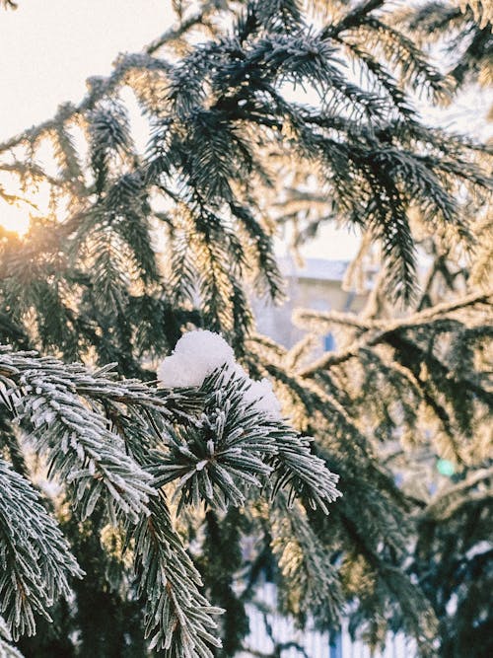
Query: For this image, determine the depth of the clump of snow located at <207, 361>. Measure in m.
Result: 0.456 metres
Query: Give an estimate of the distance between the clump of snow located at <207, 361> and the spot at pixel <19, 538>. Measure in m.
Result: 0.123 metres
Query: Given 0.6 metres, is the spot at pixel <147, 552> nearer the camera than that? Write 1 for yes and 0 for no.
Result: 1
Query: Distance of the spot at pixel <165, 412> from the lens, in m?
Result: 0.421 metres
Query: How far off is the spot at pixel <13, 554> from whoever took this picture, in m?
Result: 0.385 metres
